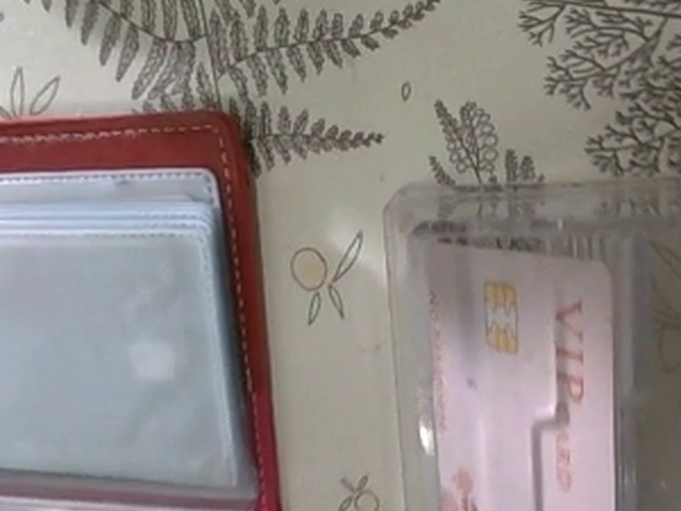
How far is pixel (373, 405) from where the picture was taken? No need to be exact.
~186mm
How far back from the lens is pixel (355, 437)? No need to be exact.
~188mm
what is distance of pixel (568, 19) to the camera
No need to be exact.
~162mm
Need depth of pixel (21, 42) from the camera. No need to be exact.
~203mm
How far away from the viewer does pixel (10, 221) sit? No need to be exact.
~196mm
